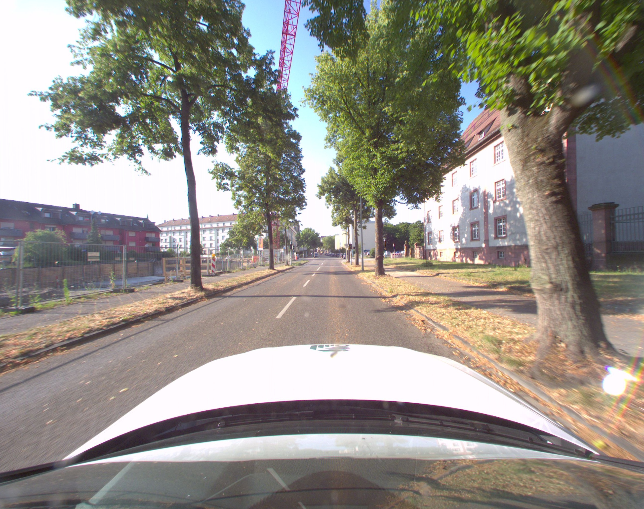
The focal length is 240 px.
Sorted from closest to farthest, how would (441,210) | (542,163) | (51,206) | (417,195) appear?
(542,163)
(417,195)
(441,210)
(51,206)

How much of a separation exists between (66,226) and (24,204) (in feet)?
25.1

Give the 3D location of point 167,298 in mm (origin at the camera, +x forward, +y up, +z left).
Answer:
(8425, -1558, 5558)

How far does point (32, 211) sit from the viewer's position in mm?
50345

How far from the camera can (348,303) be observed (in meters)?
7.41

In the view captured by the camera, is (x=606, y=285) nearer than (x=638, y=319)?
No

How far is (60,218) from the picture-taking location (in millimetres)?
52927

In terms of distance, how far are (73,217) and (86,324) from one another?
73551 mm

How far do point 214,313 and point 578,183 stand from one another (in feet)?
71.6

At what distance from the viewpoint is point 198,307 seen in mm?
7572

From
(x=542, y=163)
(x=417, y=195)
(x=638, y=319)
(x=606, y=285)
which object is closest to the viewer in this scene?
(x=542, y=163)

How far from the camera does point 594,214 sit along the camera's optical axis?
13.8 metres

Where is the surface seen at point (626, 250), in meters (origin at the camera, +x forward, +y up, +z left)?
(15.23, 0.18, -18.95)

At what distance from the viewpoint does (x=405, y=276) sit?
14.6 meters

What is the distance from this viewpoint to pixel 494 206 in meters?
22.2

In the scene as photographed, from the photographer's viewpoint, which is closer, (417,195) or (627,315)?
(627,315)

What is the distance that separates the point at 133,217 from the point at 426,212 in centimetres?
8243

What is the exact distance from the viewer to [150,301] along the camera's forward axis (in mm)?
7918

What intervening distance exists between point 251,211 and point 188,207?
41.1 feet

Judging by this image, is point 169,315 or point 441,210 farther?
point 441,210

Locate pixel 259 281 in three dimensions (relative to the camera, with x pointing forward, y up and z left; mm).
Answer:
(14829, -1738, 4145)

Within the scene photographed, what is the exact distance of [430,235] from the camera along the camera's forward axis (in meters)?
36.8

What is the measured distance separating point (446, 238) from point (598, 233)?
17.8 meters
